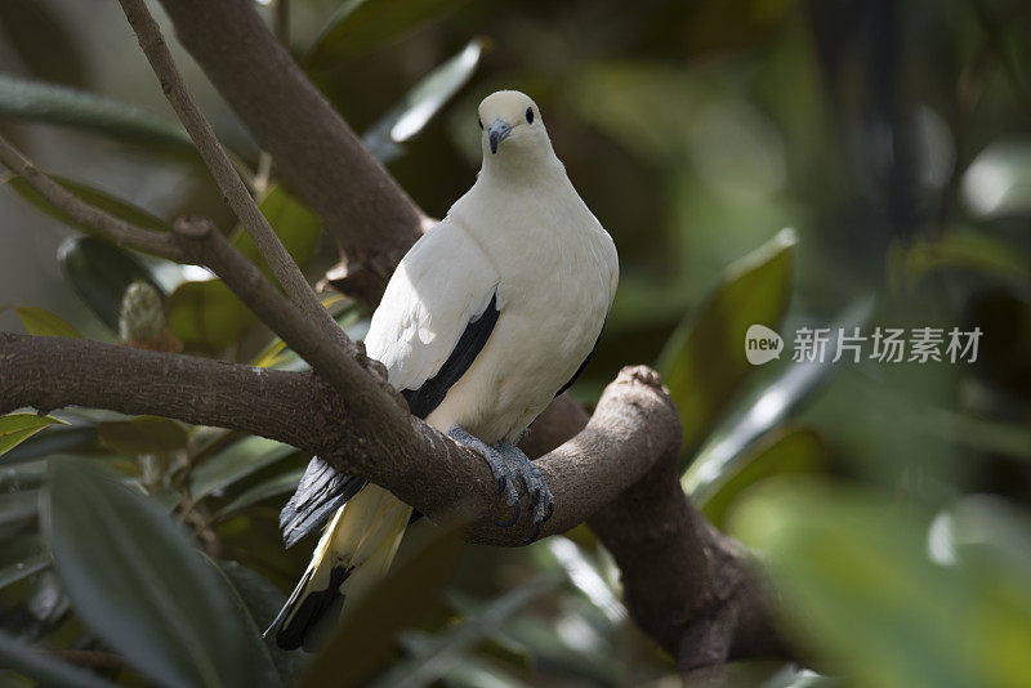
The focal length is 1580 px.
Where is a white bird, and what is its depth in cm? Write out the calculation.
Position in the image: (467, 349)
Edges: (308, 647), (563, 168)
Span in pixels = sqrt((563 - 308)^2 + (647 - 168)^2) = 543 px
Real span: about 33.9 cm
Depth = focal length * real span / span in pixels = 1580 * 33.9 / 543 = 98.6 cm
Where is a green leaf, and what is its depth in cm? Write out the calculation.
Position in the image: (722, 335)
Edges: (686, 449), (789, 229)
Span in pixels = sqrt((789 - 686)^2 + (449 - 229)^2) = 243 px
Real span: about 18.4 cm
Depth = focal length * real span / span in pixels = 1580 * 18.4 / 243 = 119.6 cm
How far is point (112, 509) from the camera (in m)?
0.768
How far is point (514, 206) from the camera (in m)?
0.994
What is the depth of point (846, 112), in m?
1.396
